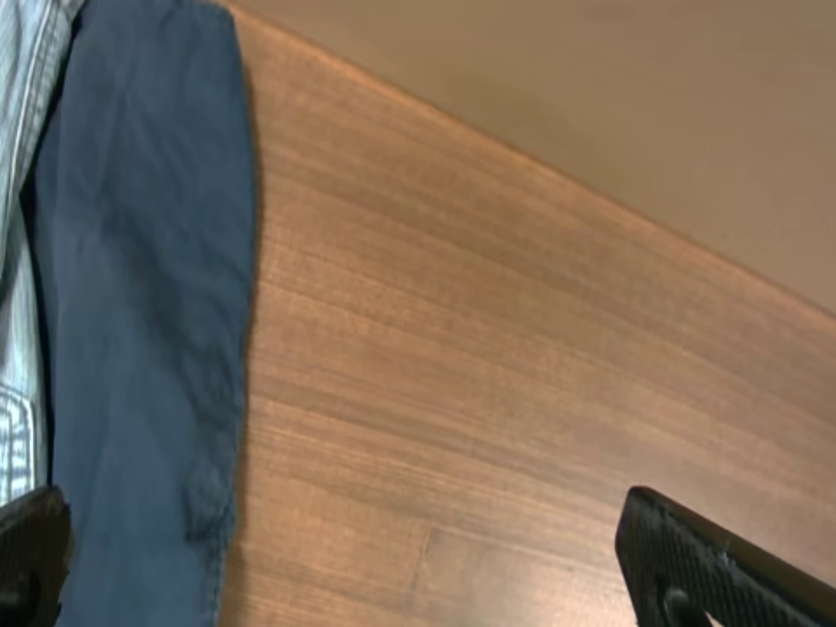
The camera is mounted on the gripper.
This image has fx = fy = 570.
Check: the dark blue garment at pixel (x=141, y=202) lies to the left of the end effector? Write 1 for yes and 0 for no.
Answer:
1
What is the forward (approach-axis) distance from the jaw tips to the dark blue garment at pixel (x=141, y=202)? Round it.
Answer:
That'd be 0.22 metres.
